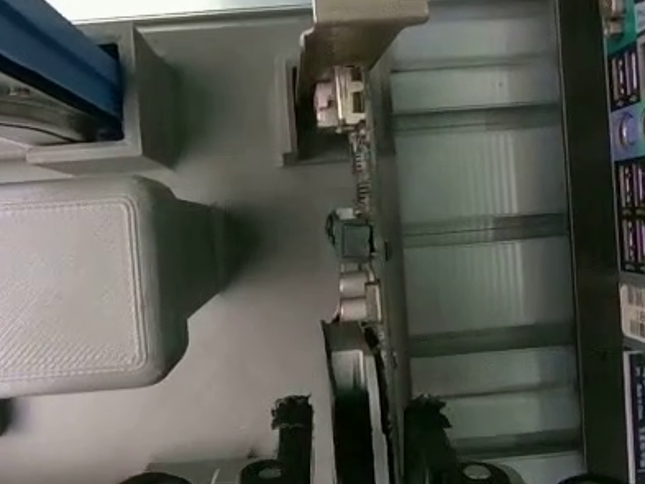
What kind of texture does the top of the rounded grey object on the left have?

Its top is covered in fine diagonal lines, with a border line running around the edge.

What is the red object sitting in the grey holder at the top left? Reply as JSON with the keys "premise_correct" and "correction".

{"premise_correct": false, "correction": "The object in the grey holder at the top left is blue, not red."}

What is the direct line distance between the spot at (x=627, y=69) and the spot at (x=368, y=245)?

Just about 0.111 m.

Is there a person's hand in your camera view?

No, I can't see a person's hand in view.

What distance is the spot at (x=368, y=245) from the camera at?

Close to 0.152 m.

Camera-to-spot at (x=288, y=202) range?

It's about 0.226 m away.

